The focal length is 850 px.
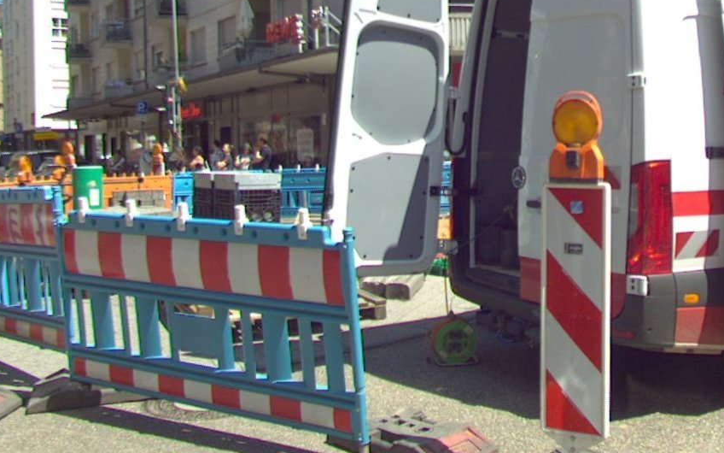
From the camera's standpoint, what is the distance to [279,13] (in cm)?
2547

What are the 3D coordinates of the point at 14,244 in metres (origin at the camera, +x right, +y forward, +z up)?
(-2.03, 5.37, -0.08)

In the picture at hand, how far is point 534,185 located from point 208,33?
27416mm

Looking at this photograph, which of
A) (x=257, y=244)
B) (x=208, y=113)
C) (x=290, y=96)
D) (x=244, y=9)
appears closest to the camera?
(x=257, y=244)

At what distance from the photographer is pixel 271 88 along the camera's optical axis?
27.3 m

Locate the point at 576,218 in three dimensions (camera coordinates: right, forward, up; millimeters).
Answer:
(1396, 5436, 48)

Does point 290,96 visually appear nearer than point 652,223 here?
No

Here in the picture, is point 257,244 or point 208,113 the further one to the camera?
point 208,113

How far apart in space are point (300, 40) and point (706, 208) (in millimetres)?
18756

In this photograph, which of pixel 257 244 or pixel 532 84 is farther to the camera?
pixel 257 244

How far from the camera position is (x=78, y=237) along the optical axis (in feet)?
15.8

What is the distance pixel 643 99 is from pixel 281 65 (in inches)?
782

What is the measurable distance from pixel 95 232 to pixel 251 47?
21350 mm

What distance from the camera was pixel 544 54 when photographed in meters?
5.54

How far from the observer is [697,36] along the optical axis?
12.5 ft

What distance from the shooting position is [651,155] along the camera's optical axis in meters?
3.58

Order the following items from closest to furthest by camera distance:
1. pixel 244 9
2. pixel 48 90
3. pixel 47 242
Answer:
pixel 47 242
pixel 244 9
pixel 48 90

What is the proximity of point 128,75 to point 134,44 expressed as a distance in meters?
1.90

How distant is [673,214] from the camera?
3084mm

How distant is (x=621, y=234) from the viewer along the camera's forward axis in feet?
13.9

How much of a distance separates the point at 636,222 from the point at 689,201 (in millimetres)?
267

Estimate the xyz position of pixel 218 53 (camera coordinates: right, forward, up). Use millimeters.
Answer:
(-4938, 30208, 5915)

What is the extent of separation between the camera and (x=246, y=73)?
81.3ft
